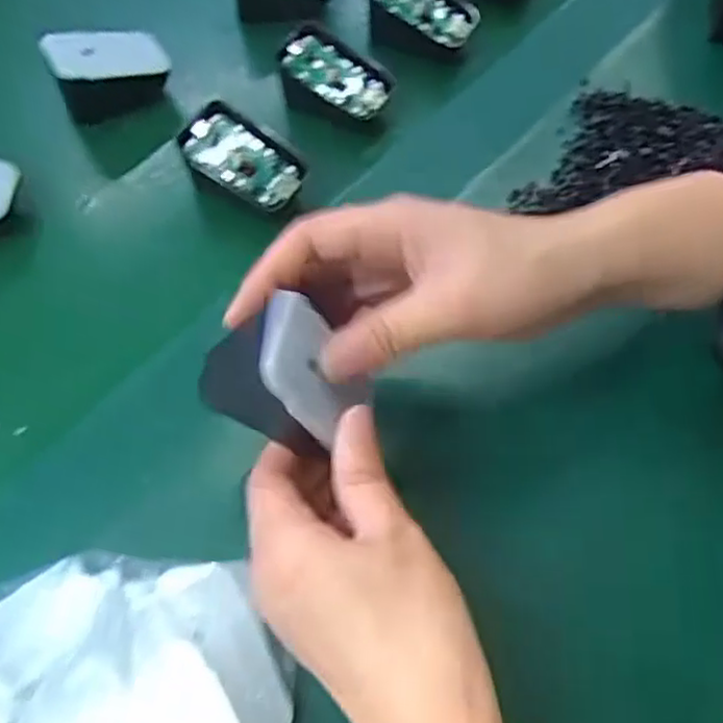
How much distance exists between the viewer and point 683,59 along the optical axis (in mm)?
497

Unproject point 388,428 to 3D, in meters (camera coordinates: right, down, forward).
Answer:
(0.013, 0.032, 0.356)

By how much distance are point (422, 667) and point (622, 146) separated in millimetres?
330

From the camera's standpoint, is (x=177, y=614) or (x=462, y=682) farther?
(x=177, y=614)

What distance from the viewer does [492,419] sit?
0.36m

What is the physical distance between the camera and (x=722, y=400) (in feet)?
1.18

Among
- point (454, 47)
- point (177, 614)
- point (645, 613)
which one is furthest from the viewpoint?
point (454, 47)

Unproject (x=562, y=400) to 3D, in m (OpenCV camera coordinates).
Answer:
(0.100, 0.019, 0.371)

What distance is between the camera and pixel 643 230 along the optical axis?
29.5 cm

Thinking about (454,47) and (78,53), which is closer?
(78,53)

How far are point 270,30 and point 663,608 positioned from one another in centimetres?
41.5

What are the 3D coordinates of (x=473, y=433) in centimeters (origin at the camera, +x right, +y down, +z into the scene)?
(5.5, 3.5, 36.3)

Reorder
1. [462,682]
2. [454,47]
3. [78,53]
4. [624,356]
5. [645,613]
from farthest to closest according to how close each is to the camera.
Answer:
[454,47]
[78,53]
[624,356]
[645,613]
[462,682]

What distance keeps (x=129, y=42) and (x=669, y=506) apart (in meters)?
0.39

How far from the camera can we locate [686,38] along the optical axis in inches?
19.33

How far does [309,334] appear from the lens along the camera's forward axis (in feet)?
0.90

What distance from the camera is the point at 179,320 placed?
0.43 metres

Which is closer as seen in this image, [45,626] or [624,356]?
[45,626]

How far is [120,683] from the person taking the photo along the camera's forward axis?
0.900 ft

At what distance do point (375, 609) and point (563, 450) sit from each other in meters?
0.17

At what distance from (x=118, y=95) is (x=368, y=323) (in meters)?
0.26

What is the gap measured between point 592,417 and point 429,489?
89 millimetres

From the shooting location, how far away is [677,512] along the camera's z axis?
0.35 m
